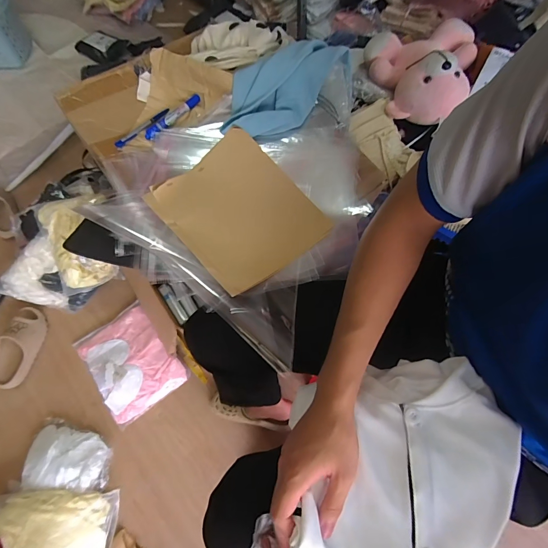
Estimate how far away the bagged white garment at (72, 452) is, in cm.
91.7
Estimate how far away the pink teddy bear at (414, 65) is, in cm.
74.0
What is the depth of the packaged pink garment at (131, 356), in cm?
103.5
